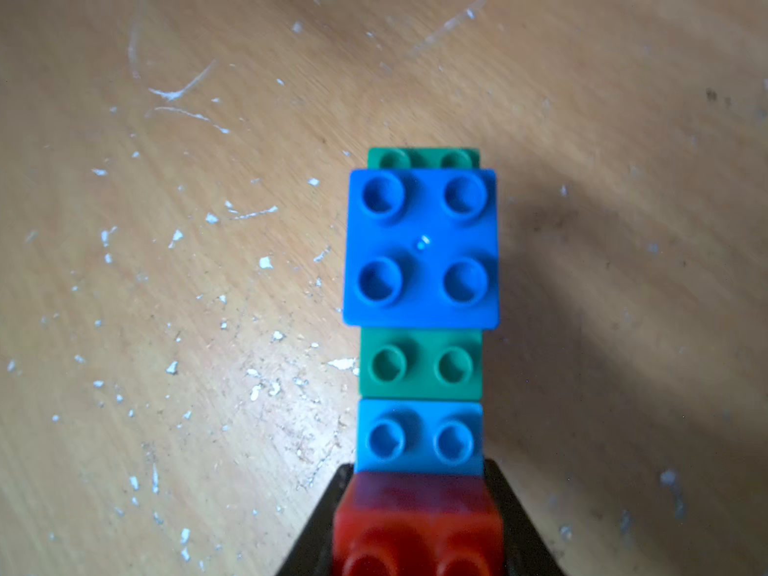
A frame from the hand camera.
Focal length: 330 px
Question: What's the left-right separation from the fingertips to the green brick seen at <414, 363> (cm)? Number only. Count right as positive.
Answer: 0.2

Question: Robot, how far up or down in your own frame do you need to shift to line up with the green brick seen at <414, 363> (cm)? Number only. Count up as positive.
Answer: 3.9

